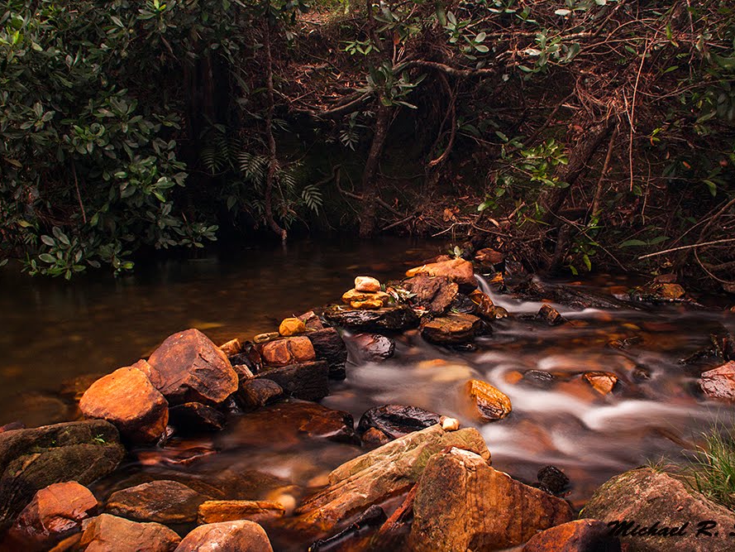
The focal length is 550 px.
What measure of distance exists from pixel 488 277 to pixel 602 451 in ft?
9.43

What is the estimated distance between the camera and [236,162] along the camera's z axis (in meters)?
6.68

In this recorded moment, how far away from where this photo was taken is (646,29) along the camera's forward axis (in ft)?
17.4

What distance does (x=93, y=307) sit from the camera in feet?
15.9

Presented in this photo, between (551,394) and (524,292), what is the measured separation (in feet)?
5.84

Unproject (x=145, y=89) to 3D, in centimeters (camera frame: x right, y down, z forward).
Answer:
(-233, -196, 587)

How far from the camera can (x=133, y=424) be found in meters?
2.87

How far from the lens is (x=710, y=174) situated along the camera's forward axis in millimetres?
4892

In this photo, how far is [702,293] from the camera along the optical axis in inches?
199

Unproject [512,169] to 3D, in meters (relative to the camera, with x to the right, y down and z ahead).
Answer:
(1.64, -1.21, 6.23)

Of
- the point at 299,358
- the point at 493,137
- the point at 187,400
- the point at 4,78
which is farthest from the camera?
the point at 493,137

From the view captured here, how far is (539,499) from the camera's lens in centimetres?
227

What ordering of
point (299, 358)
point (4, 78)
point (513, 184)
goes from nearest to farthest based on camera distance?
1. point (299, 358)
2. point (4, 78)
3. point (513, 184)

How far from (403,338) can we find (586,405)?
1.47 meters

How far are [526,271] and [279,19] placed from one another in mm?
3908

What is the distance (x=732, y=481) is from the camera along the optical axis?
2.05m

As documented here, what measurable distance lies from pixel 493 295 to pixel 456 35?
2863 mm

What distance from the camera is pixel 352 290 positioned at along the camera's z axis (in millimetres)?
4853

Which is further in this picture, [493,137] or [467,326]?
[493,137]

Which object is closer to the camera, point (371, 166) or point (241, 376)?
point (241, 376)

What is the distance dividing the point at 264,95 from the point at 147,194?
2.34 metres

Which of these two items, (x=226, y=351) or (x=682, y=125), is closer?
(x=226, y=351)

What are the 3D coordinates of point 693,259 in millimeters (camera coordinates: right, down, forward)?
(3121, -158, 5204)
